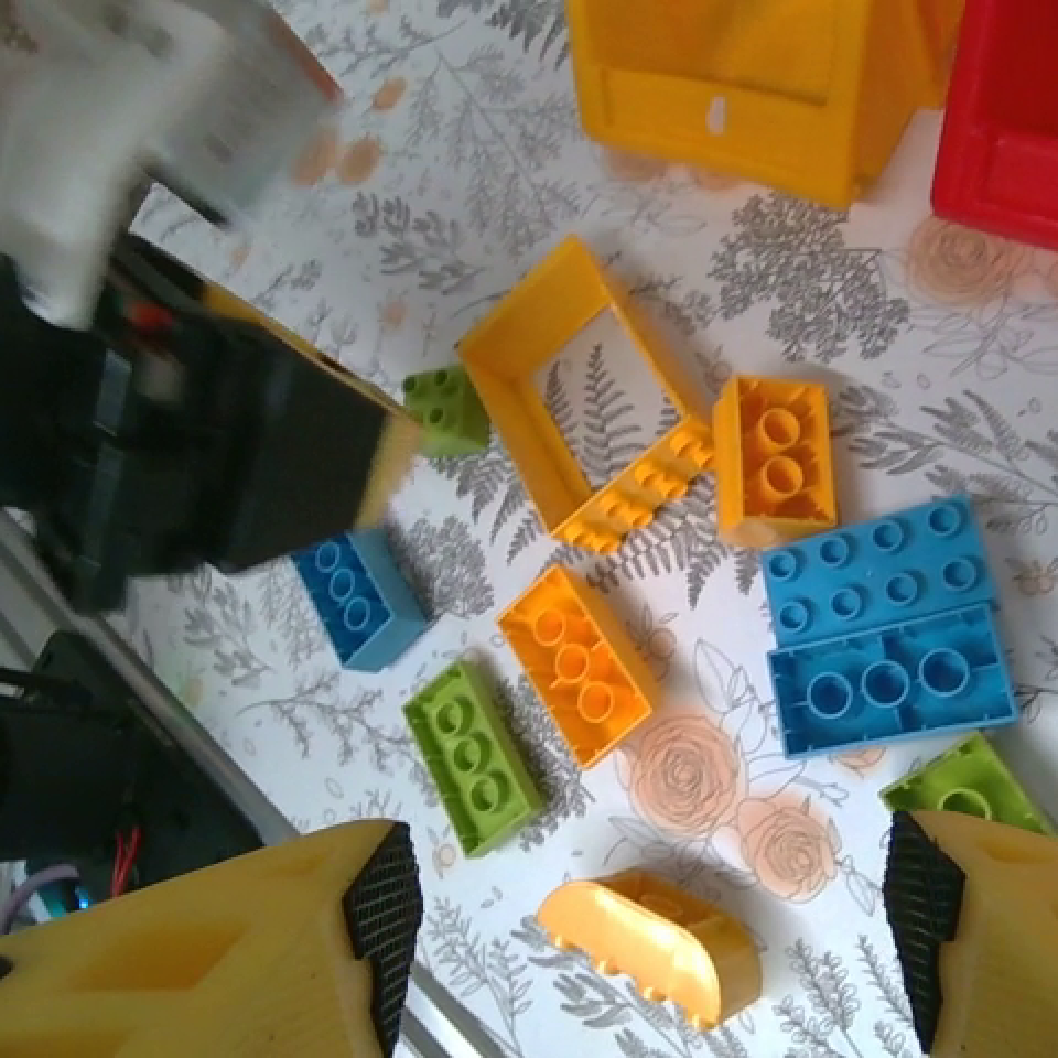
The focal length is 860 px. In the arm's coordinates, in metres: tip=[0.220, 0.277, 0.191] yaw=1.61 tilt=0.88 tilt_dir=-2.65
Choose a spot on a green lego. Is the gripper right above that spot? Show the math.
Green lego: pixel (490, 794)
Where the gripper would land: (941, 828)
Offset right in the picture ≈ -0.151 m
Offset up in the picture ≈ 0.013 m
Picture right, in the arm's axes = (cos(yaw), sin(yaw)) = (cos(1.61), sin(1.61)) = (-0.039, 0.999)
Picture up, in the arm's axes = (-sin(yaw), cos(yaw)) = (-0.999, -0.039)
Move = offset right × picture right + offset up × picture up = -0.151 × (-0.039, 0.999) + 0.013 × (-0.999, -0.039) = (-0.007, -0.151) m
Goal = tip + move = (0.220, 0.277) + (-0.007, -0.151) = (0.213, 0.126) m
Length of the move = √((-0.007)² + (-0.151)²) = 0.151 m
Lined up (within 0.02 m)? 0.151 ≥ 0.02, so no
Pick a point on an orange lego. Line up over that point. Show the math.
Orange lego: pixel (642, 926)
Where the gripper would land: (941, 828)
Offset right in the picture ≈ -0.079 m
Offset up in the picture ≈ -0.025 m
Picture right, in the arm's axes = (cos(yaw), sin(yaw)) = (cos(1.61), sin(1.61)) = (-0.039, 0.999)
Picture up, in the arm's axes = (-sin(yaw), cos(yaw)) = (-0.999, -0.039)
Move = offset right × picture right + offset up × picture up = -0.079 × (-0.039, 0.999) + (-0.025) × (-0.999, -0.039) = (0.028, -0.078) m
Goal = tip + move = (0.220, 0.277) + (0.028, -0.078) = (0.248, 0.199) m
Length of the move = √(0.028² + (-0.078)²) = 0.083 m
Already lined up (within 0.02 m)? 0.083 ≥ 0.02, so no
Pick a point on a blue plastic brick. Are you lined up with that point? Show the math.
Blue plastic brick: pixel (366, 607)
Where the gripper would land: (941, 828)
Offset right in the picture ≈ -0.201 m
Offset up in the picture ≈ 0.084 m
Picture right, in the arm's axes = (cos(yaw), sin(yaw)) = (cos(1.61), sin(1.61)) = (-0.039, 0.999)
Picture up, in the arm's axes = (-sin(yaw), cos(yaw)) = (-0.999, -0.039)
Move = offset right × picture right + offset up × picture up = -0.201 × (-0.039, 0.999) + 0.084 × (-0.999, -0.039) = (-0.076, -0.204) m
Goal = tip + move = (0.220, 0.277) + (-0.076, -0.204) = (0.144, 0.073) m
Length of the move = √((-0.076)² + (-0.204)²) = 0.218 m
Lined up (within 0.02 m)? 0.218 ≥ 0.02, so no
